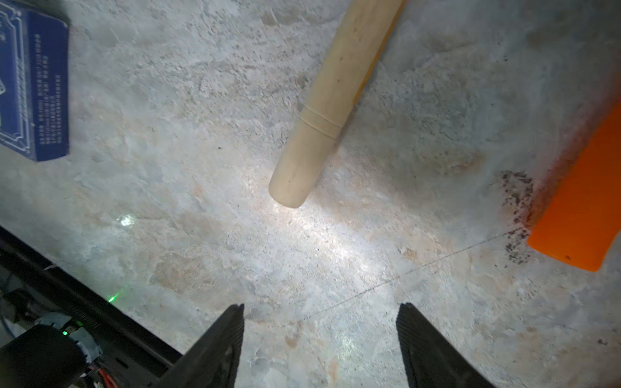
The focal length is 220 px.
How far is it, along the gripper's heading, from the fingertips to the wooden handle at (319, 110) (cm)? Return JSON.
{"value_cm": 4.6}
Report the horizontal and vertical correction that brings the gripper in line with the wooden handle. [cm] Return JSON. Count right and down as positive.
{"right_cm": 0.1, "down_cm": -7.4}
